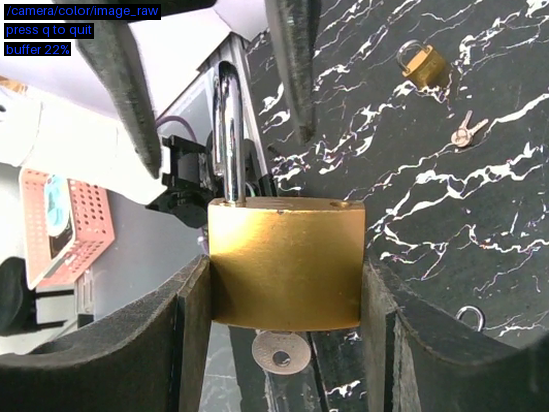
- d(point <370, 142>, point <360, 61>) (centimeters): 10.8
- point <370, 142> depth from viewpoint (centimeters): 48.6
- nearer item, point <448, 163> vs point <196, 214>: point <448, 163>
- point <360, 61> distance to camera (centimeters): 52.5
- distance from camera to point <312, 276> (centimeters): 13.5
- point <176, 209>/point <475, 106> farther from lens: point <176, 209>
